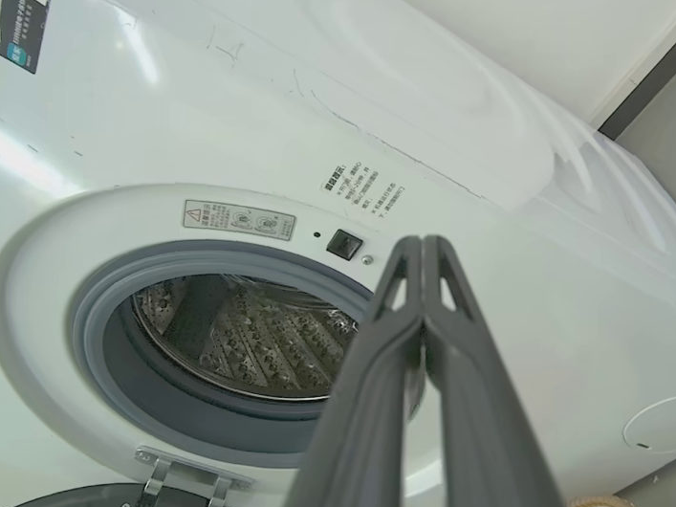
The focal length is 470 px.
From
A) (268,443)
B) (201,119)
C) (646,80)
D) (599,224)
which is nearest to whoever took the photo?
(201,119)

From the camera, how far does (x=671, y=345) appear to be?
0.379 metres

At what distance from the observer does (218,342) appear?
78.8 cm

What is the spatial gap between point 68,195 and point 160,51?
0.137 m

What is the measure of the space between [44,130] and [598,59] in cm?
83.4

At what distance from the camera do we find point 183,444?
59.9 cm

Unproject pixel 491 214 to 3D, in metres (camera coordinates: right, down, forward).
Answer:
(0.107, -0.027, 0.319)

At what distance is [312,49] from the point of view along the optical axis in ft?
1.150

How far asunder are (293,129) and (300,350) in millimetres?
612

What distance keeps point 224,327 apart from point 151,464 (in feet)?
0.809

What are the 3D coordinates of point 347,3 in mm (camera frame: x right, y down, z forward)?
(9, -265, 492)

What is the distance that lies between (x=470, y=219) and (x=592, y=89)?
67.9 centimetres

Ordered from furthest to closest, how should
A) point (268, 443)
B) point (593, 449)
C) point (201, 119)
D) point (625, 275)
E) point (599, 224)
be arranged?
point (268, 443)
point (593, 449)
point (599, 224)
point (625, 275)
point (201, 119)

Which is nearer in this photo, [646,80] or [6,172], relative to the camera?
[6,172]

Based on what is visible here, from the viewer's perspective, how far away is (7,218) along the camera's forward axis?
0.384 meters

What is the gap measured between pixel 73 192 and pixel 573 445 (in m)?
0.517

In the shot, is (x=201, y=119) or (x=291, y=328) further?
(x=291, y=328)

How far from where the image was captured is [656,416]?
1.456 ft

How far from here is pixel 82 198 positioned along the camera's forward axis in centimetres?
36.5

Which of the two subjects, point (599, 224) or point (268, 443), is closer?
point (599, 224)

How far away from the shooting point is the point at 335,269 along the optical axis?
39.8cm

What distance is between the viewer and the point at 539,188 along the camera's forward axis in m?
0.387

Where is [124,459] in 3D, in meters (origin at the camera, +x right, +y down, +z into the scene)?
(-0.251, 0.245, 0.622)
